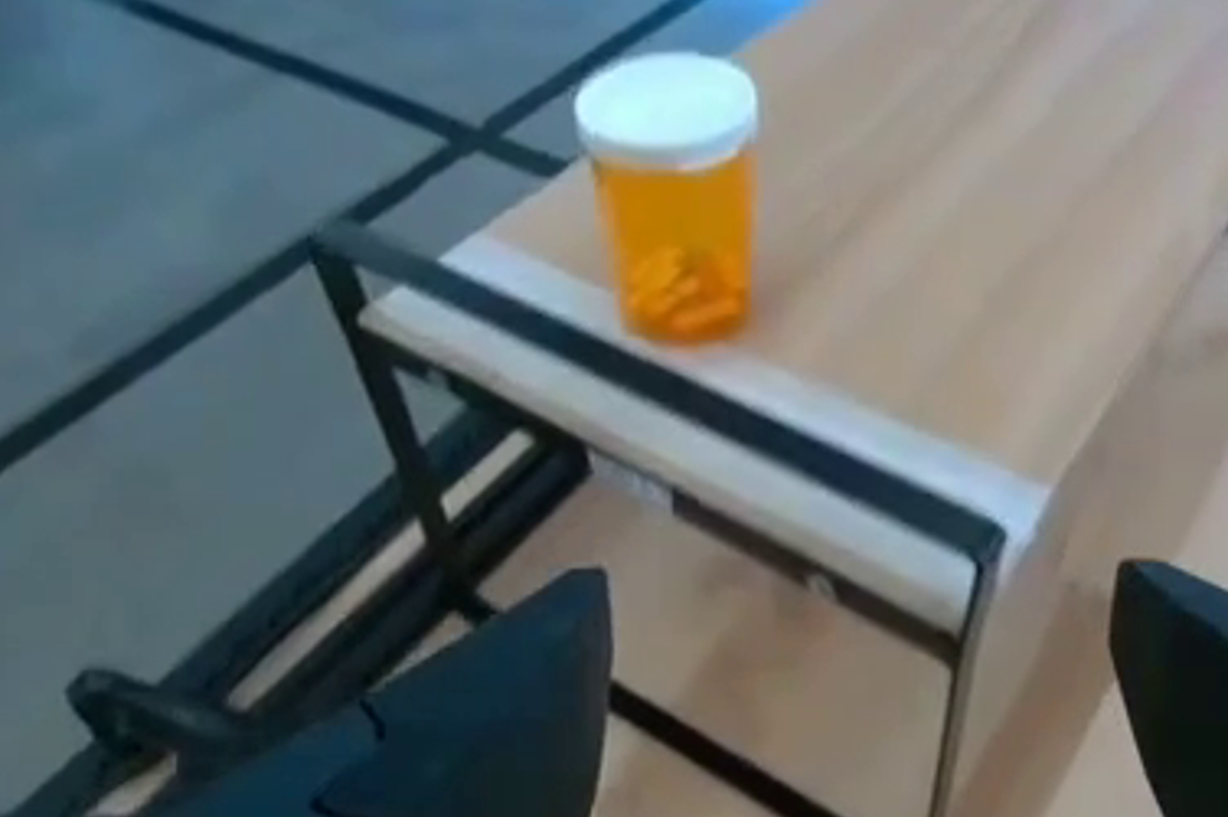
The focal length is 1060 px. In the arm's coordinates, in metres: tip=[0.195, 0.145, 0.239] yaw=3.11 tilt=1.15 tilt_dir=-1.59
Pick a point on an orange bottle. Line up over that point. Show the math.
Orange bottle: at (674, 194)
Spot straight below the gripper: below the image
Error right in the image ~ -0.033 m
Error up in the image ~ 0.163 m
Image right, in the arm's axes = (cos(yaw), sin(yaw)) = (cos(3.11), sin(3.11)) = (-1.000, 0.032)
Image up, in the arm's axes = (-sin(yaw), cos(yaw)) = (-0.032, -1.000)
Move = error right * image right + error up * image up = -0.033 * (-1.000, 0.032) + 0.163 * (-0.032, -1.000) = (0.028, -0.164) m
New position = tip + move = (0.195, 0.145) + (0.028, -0.164) = (0.223, -0.019) m
Length of the move = sqrt(0.028**2 + (-0.164)**2) = 0.166 m
Lined up before the move (within 0.02 m)? 0.166 >= 0.02, so no
